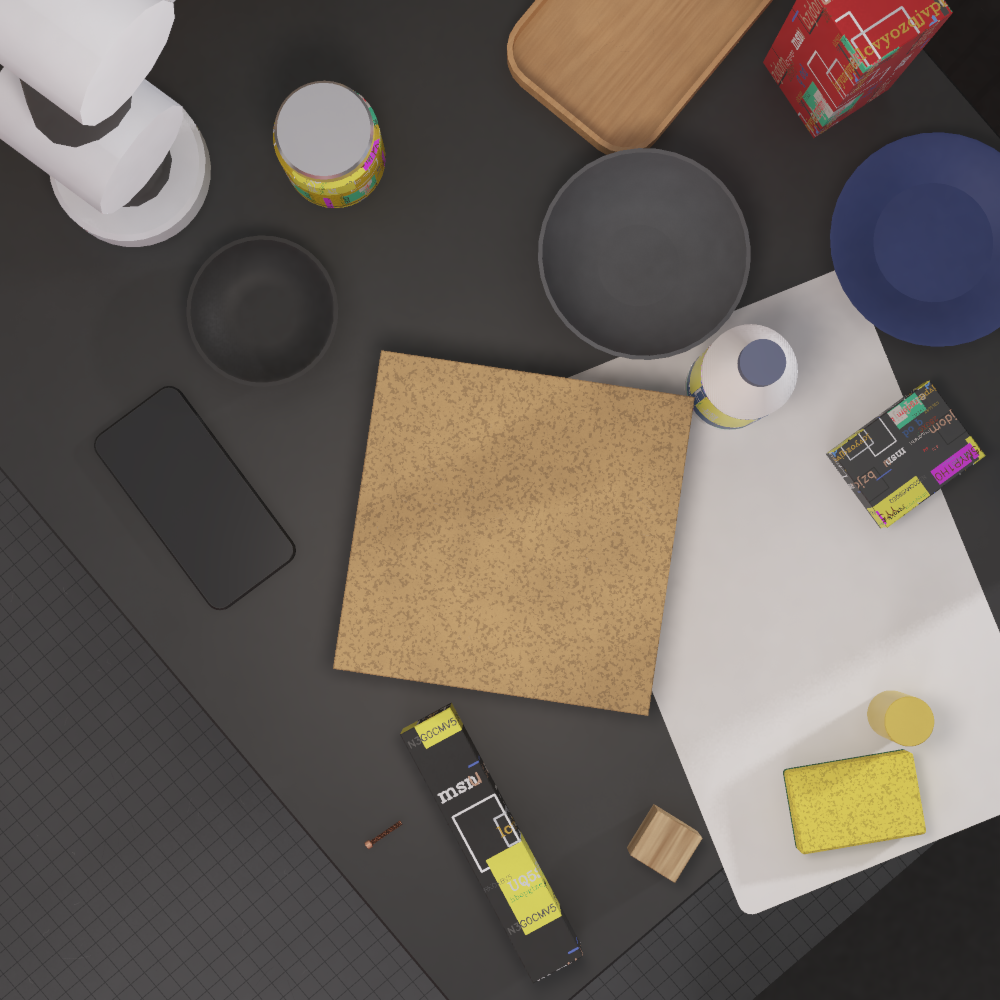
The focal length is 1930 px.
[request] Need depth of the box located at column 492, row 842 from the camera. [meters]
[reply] 1.38
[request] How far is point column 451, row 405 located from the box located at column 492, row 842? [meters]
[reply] 0.31
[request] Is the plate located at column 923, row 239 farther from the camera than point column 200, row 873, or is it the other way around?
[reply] point column 200, row 873
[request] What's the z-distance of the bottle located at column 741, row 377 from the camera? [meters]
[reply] 1.26
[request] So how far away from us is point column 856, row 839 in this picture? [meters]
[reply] 1.40
